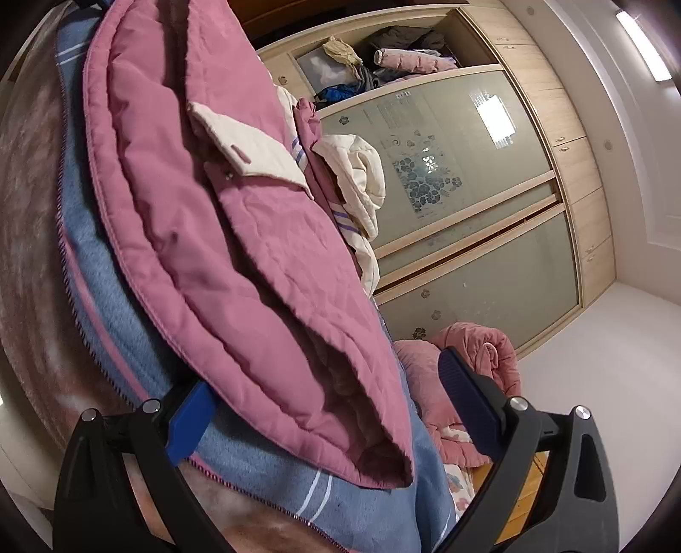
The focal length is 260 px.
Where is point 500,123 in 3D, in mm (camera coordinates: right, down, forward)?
(959, -901, 1113)

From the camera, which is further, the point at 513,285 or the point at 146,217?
the point at 513,285

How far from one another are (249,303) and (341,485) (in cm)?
13.5

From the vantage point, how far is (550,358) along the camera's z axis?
1.224 meters

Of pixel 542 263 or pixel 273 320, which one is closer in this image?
pixel 273 320

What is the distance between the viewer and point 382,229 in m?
1.273

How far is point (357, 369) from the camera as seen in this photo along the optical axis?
0.136m

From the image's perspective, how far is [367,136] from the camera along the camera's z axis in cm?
117.5

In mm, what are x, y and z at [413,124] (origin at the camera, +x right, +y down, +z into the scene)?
(397, -792, 1149)

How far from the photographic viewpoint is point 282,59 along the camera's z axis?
1.123m

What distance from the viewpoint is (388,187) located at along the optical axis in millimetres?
1230

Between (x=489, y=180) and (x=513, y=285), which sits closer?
(x=489, y=180)

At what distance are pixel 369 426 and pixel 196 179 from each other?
179mm

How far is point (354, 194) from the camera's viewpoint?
393mm

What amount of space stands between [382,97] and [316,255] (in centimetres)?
134.6

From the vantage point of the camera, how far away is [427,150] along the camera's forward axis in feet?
3.867

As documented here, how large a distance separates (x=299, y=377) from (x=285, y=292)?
4.4 cm

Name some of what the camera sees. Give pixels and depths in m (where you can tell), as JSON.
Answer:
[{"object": "bundled pink quilt", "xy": [475, 363]}, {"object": "blue blanket", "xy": [264, 477], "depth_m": 0.098}]
